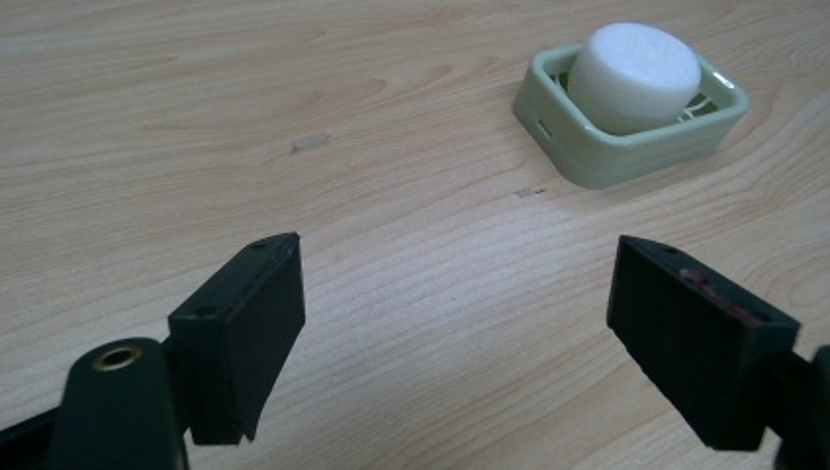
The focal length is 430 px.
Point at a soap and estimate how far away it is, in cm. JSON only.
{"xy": [633, 77], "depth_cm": 21.8}
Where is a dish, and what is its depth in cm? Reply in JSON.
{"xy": [576, 155], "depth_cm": 23.2}
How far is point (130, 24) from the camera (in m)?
0.275
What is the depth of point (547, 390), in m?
0.176
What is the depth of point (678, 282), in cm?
7.6
